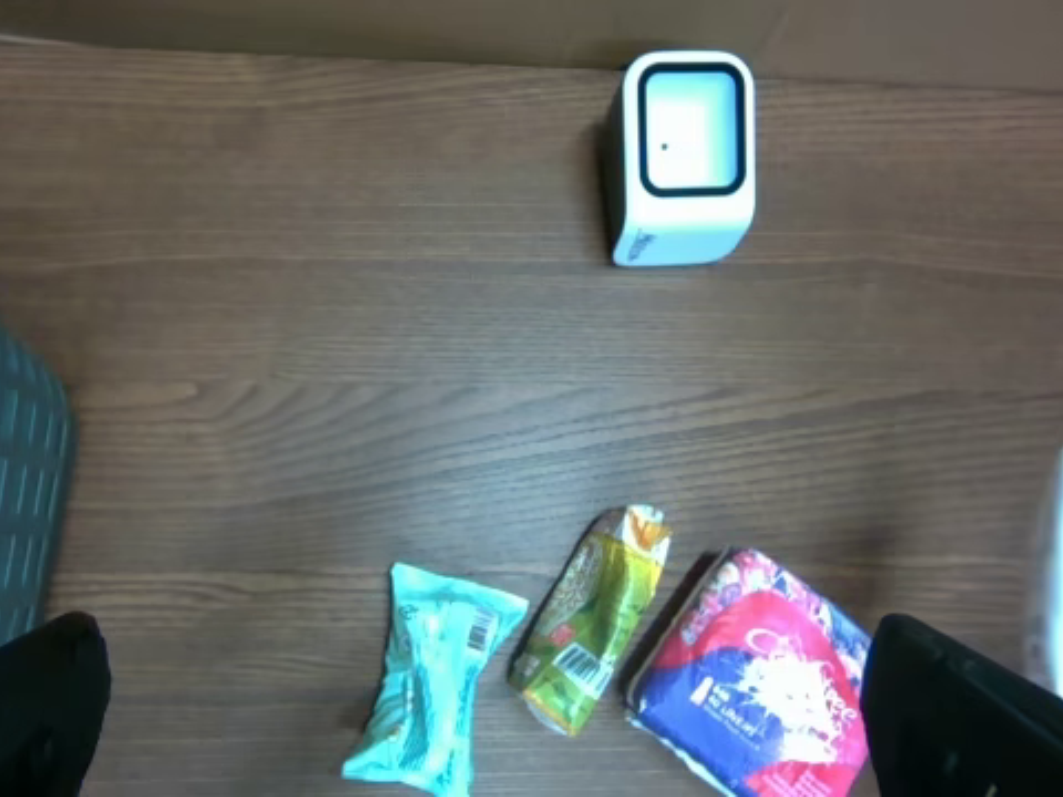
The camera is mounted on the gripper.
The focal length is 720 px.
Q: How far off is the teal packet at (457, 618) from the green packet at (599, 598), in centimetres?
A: I get 8.5 centimetres.
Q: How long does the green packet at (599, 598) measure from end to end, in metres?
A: 0.137 metres.
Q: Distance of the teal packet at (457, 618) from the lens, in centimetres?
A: 43.1 centimetres from the camera.
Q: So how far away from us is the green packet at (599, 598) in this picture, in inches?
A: 16.7 inches, roughly.
